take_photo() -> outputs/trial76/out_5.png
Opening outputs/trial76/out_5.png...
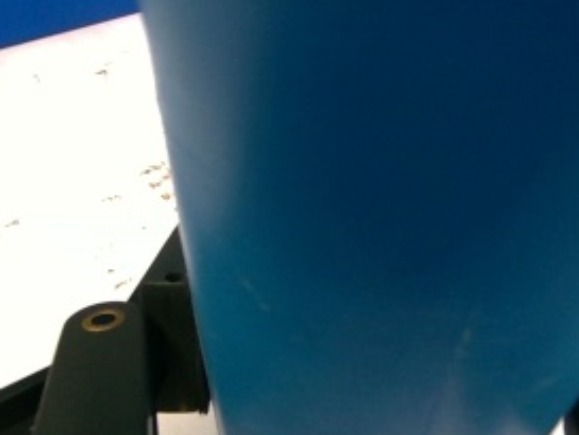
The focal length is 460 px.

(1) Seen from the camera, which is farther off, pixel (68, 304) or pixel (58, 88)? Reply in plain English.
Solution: My answer is pixel (58, 88).
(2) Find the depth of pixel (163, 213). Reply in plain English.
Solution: 0.217 meters, roughly.
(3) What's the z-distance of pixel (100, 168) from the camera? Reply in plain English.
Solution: Around 0.240 meters.
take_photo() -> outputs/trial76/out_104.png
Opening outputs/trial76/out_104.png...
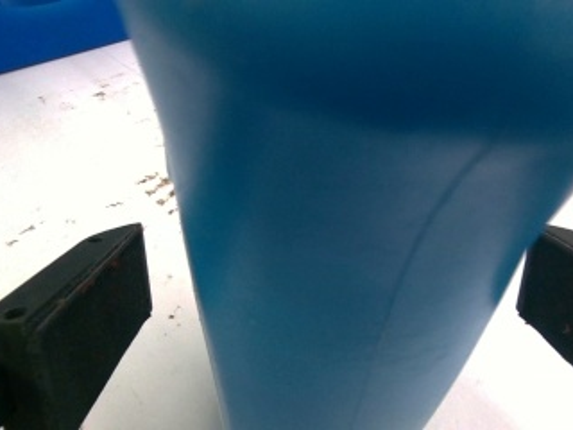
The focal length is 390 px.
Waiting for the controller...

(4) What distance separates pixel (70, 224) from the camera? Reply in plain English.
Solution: Looks like 0.215 meters.
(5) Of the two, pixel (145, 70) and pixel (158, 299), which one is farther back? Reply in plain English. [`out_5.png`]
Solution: Pixel (145, 70) is further.
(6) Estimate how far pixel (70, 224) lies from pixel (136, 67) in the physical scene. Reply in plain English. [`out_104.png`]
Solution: It comes to 0.192 meters.
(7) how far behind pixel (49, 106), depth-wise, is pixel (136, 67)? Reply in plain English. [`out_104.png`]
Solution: Roughly 0.053 meters farther from the camera.
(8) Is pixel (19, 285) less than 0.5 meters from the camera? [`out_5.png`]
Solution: Yes.
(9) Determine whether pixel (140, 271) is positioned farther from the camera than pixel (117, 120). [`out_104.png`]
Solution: No.
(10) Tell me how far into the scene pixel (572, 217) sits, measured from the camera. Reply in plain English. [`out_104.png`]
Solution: Close to 0.239 meters.
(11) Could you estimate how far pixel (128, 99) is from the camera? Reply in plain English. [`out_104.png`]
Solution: Looks like 0.309 meters.
